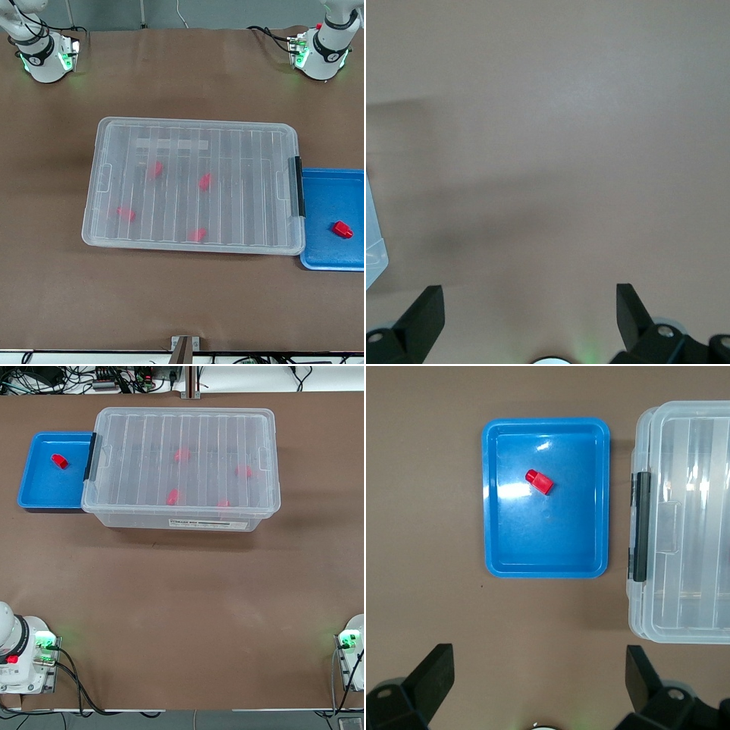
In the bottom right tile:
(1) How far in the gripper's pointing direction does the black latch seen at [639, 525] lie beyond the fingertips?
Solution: 32.2 centimetres.
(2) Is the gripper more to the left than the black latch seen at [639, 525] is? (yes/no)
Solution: Yes.
